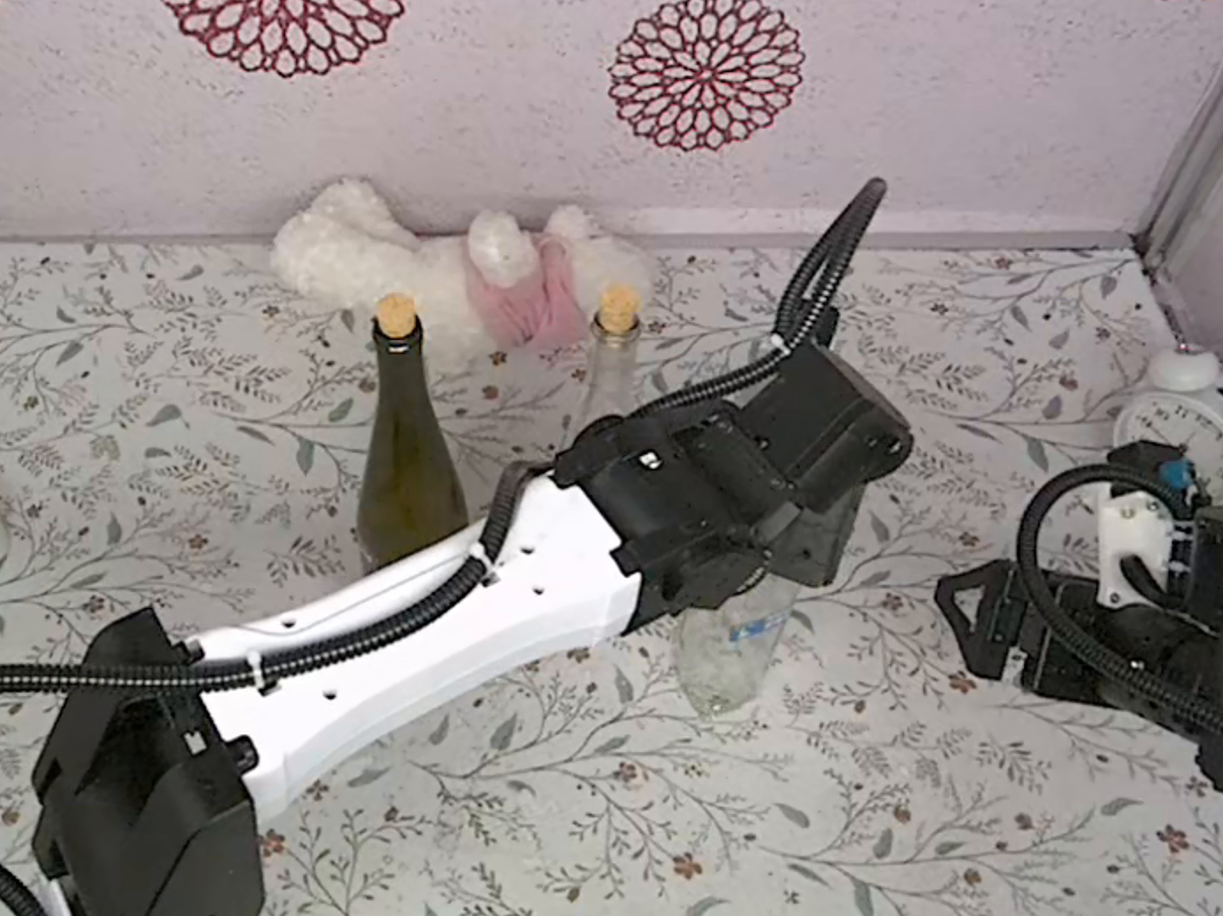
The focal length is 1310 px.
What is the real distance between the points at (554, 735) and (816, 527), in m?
0.312
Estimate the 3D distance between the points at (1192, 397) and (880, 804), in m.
0.388
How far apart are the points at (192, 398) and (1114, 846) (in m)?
0.774
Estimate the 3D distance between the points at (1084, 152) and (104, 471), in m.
0.931
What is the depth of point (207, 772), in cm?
45.7
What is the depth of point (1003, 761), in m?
0.918
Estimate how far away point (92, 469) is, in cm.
108.1
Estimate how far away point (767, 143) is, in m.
1.209
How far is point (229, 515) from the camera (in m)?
1.052
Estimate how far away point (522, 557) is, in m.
0.530
